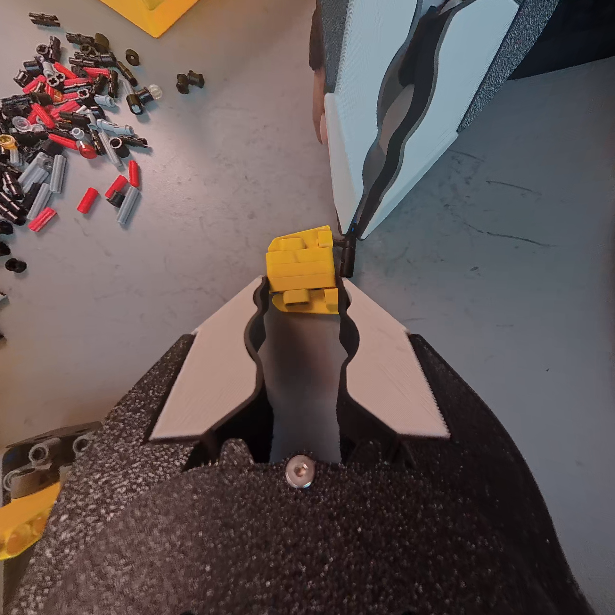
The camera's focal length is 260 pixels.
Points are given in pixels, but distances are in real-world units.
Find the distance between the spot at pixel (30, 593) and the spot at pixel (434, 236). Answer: It's about 19.8cm.
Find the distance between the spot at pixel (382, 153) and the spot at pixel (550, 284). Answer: It's about 13.6cm.
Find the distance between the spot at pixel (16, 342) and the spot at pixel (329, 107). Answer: It's about 20.0cm.
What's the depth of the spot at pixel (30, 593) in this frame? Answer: About 4.0cm from the camera.
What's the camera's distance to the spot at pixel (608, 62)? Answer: Roughly 19.6cm.
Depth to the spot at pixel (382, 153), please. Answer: 16.9cm, roughly.
